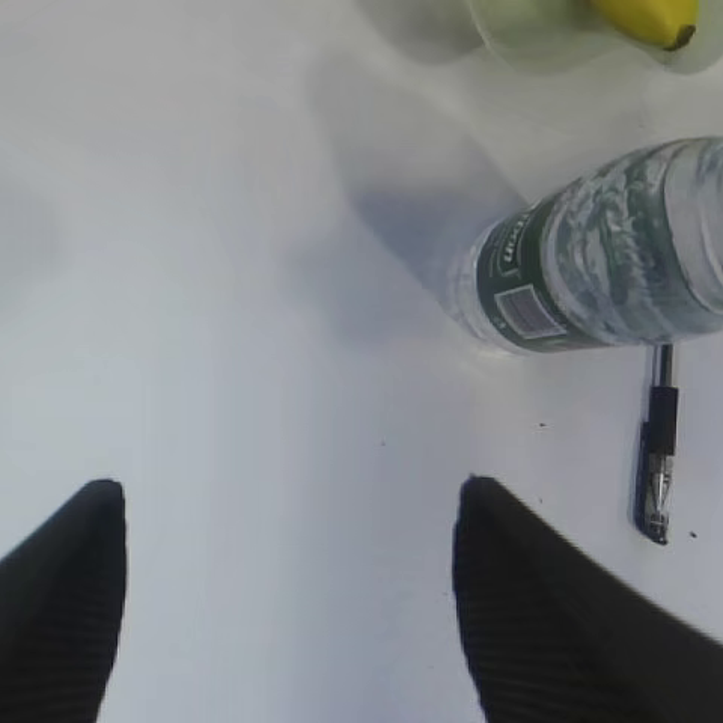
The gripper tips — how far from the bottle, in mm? 142 millimeters
